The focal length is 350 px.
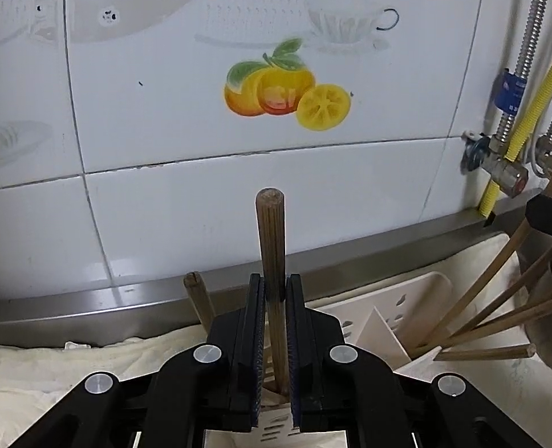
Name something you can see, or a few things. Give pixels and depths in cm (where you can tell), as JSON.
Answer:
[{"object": "tiled wall", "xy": [215, 113], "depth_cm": 22.2}, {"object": "white slotted utensil holder", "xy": [392, 312], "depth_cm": 29.1}, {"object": "brown wooden chopstick", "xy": [272, 249]}]

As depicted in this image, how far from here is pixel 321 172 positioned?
28.9 centimetres

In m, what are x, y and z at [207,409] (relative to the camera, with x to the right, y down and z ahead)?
(-0.014, 0.040, 0.067)

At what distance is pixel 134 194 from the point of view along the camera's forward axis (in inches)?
9.28

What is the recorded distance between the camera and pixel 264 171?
0.27m

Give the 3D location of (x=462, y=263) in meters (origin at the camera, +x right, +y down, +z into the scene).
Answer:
(0.252, 0.057, 0.427)

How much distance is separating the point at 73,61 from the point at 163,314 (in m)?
0.21

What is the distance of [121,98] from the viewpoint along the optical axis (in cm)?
19.1

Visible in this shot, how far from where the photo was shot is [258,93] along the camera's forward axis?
8.84 inches

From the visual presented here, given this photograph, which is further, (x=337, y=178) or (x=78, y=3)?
(x=337, y=178)

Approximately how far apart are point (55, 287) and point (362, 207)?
0.29 metres

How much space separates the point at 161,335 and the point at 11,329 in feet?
0.45

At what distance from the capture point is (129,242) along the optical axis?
0.851 ft

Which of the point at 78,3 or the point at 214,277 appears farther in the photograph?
the point at 214,277

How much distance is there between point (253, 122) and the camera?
23.7 cm

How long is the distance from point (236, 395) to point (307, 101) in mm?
215

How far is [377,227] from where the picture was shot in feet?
1.19

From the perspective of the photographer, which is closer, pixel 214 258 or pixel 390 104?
pixel 390 104
